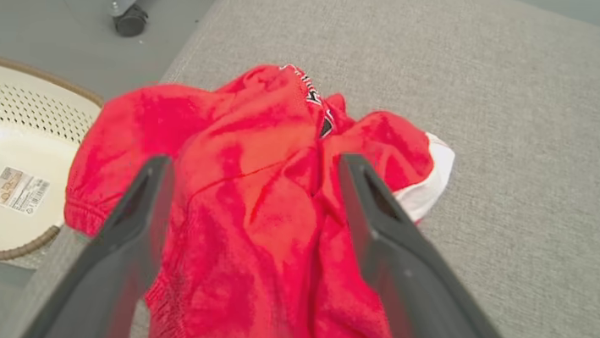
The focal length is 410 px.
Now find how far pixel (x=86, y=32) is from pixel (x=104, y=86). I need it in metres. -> 0.144
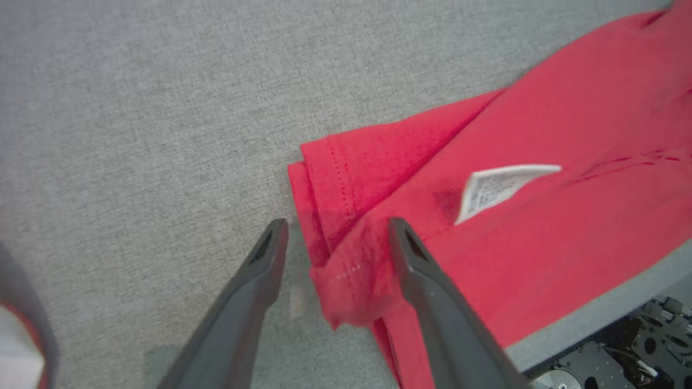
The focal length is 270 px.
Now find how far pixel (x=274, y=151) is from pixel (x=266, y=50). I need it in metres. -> 0.051
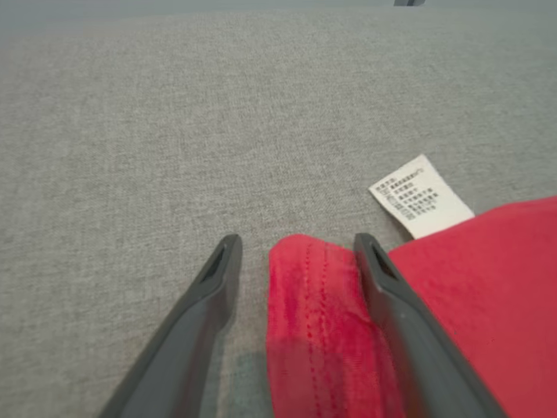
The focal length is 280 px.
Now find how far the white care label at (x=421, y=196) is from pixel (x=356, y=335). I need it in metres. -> 0.061
